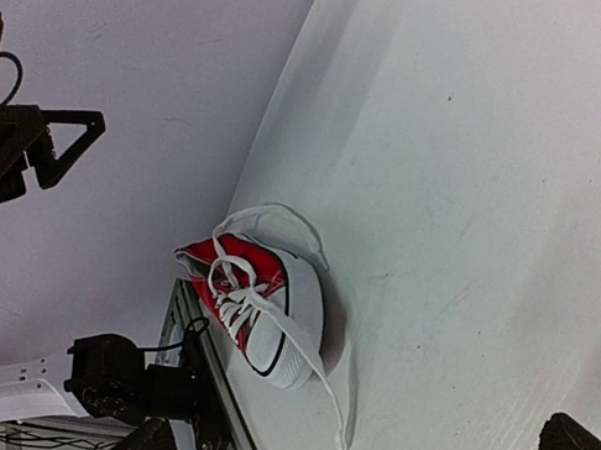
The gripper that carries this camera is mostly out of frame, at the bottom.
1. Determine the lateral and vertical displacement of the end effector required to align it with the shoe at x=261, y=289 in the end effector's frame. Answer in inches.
Left: 3.0 inches, down: 3.8 inches.
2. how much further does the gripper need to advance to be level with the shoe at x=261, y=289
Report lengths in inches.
About 8.0 inches.
